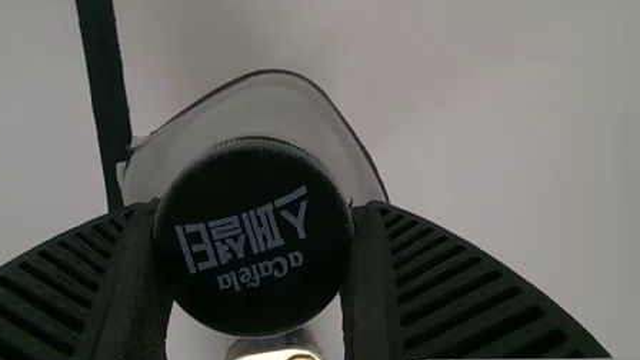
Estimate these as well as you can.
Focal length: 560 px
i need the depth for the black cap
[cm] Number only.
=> 10.9
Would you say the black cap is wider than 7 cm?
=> No
